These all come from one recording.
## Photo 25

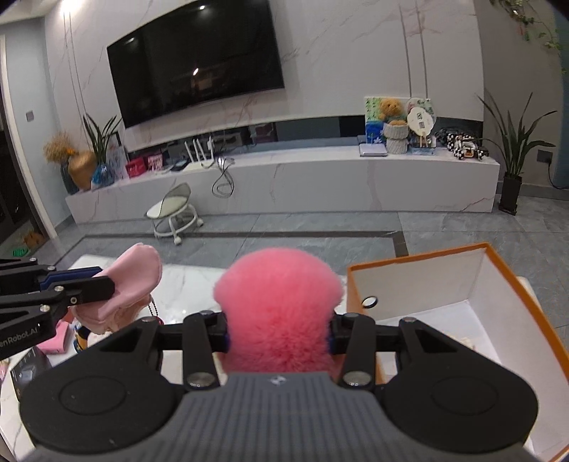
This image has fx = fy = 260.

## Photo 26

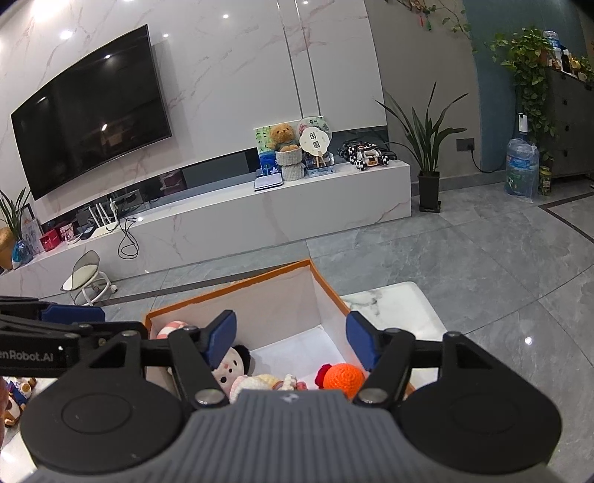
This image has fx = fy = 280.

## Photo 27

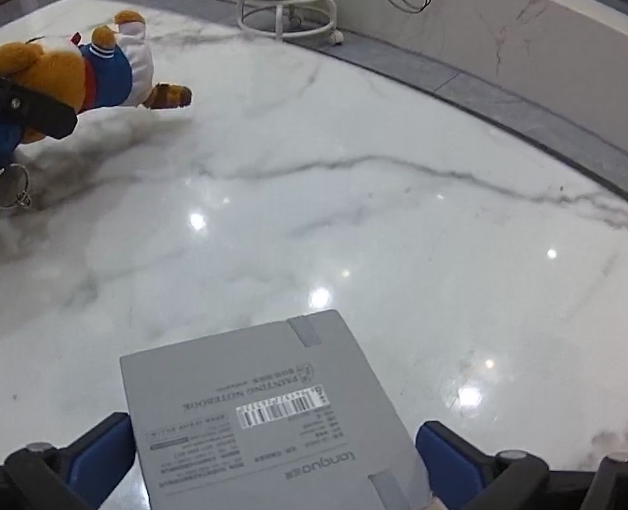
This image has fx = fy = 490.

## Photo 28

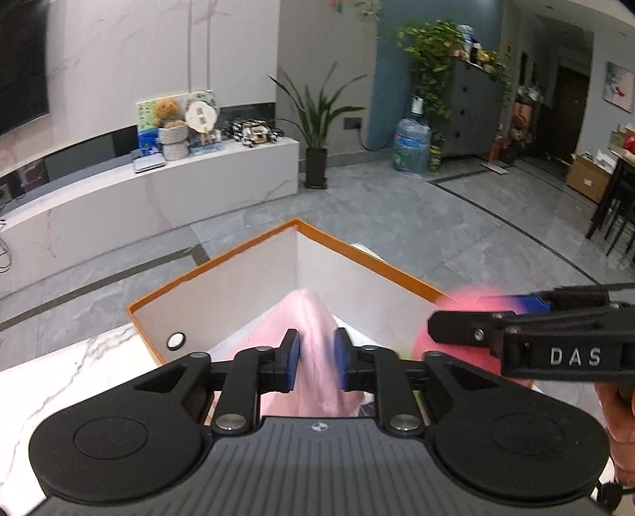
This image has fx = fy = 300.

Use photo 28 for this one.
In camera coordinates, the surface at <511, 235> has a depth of 145.8 centimeters.
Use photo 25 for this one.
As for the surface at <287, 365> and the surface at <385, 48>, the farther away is the surface at <385, 48>.
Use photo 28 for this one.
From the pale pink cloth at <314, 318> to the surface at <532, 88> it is 536.7 centimeters.
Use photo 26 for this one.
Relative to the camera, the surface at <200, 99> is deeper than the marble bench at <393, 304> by 91.1 centimeters.
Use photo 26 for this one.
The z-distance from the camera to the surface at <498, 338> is 68.4 centimeters.
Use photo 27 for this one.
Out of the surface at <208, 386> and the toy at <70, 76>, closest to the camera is the surface at <208, 386>.
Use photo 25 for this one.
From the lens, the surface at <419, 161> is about 119.4 centimeters away.
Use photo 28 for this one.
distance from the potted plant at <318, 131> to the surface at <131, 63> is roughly 107.8 centimeters
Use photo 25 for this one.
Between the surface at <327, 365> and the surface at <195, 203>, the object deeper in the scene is the surface at <195, 203>.
